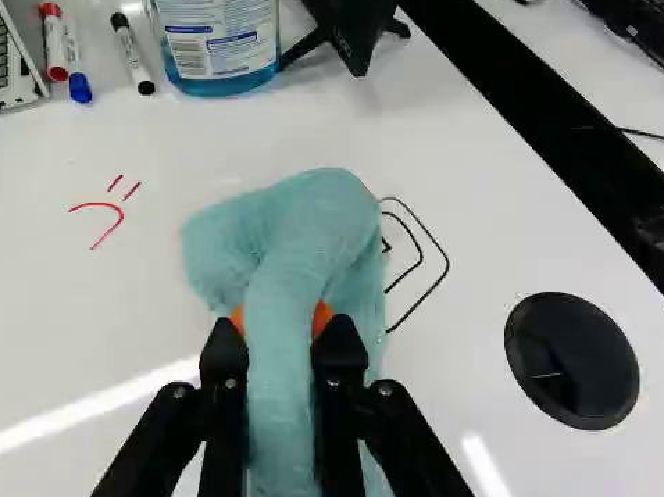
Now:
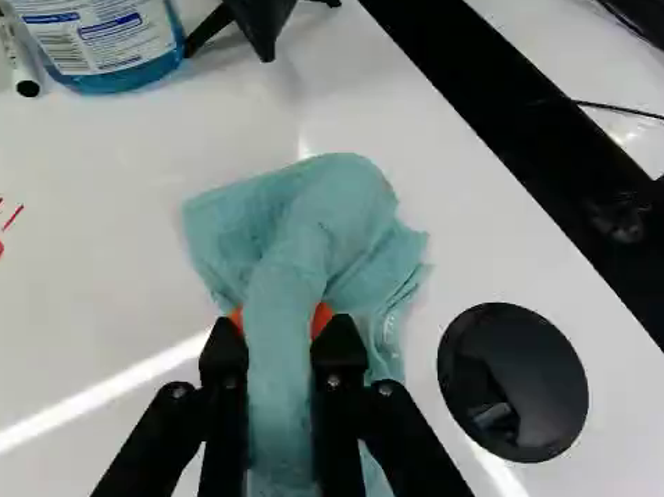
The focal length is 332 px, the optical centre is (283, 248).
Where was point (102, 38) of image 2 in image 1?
[223, 49]
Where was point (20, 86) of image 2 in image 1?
[140, 85]
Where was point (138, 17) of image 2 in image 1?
[254, 34]
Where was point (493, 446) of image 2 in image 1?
[556, 412]
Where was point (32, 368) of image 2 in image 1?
[148, 315]
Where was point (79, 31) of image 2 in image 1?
[207, 42]
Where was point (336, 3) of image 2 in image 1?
[407, 35]
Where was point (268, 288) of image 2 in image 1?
moved
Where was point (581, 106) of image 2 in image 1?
[625, 133]
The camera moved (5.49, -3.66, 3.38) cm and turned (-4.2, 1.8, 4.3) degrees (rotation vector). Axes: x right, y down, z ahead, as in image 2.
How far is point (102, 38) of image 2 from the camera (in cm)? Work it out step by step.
In image 1: (223, 49)
Lens distortion: small
Without the rotation = (223, 49) rotated by (4.2, -1.8, -4.3) degrees = (192, 19)
Parallax in x = 192 - 102 = 90 px
Pixels from centre = 192 - 283 = -91 px
Depth = (focal length * move right - pixels from centre * move ahead) / parallax = (332 * 5.49 - (-91) * 3.38) / 90 = (1822.68 - (-307.58)) / 90 = 2130.26 / 90 = 23.7 cm
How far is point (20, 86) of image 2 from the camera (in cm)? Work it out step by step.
In image 1: (140, 85)
Lens distortion: small
Without the rotation = (140, 85) rotated by (4.2, -1.8, -4.3) degrees = (108, 63)
Parallax in x = 108 - 20 = 88 px
Pixels from centre = 108 - 283 = -175 px
Depth = (focal length * move right - pixels from centre * move ahead) / parallax = (332 * 5.49 - (-175) * 3.38) / 88 = (1822.68 - (-591.5)) / 88 = 2414.18 / 88 = 27.4 cm
